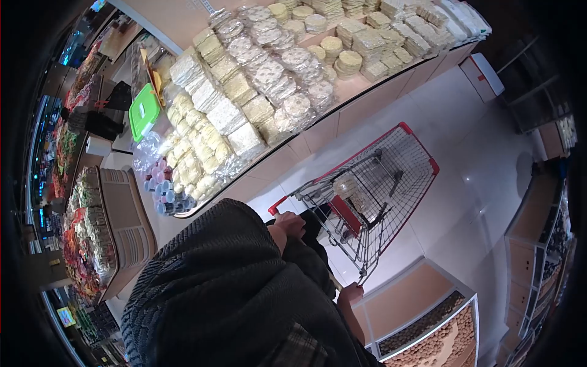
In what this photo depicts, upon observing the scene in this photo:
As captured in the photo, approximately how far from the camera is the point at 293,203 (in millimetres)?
1584

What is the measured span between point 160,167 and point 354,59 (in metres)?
1.14

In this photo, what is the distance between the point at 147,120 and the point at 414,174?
62.14 inches

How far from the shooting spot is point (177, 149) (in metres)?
0.80

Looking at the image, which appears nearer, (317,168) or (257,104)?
(257,104)

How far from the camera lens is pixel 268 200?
1553 millimetres

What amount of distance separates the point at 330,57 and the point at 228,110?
2.062 feet

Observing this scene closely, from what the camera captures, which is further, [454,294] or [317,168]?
[317,168]

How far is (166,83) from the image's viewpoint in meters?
0.65

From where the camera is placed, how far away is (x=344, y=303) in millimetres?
588

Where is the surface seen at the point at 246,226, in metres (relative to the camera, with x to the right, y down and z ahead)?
(-0.083, 0.061, 0.300)

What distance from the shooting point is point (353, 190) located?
1.06 meters

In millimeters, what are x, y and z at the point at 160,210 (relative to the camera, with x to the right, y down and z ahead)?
(-748, 117, 831)

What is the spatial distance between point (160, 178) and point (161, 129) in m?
0.26

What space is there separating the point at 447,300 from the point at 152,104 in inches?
81.67

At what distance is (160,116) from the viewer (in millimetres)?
728

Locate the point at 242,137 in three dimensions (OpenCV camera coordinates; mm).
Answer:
(-232, -224, 763)

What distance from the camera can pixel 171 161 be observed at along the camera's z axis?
2.626 ft

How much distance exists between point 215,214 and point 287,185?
1374 millimetres

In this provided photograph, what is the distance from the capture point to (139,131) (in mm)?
681
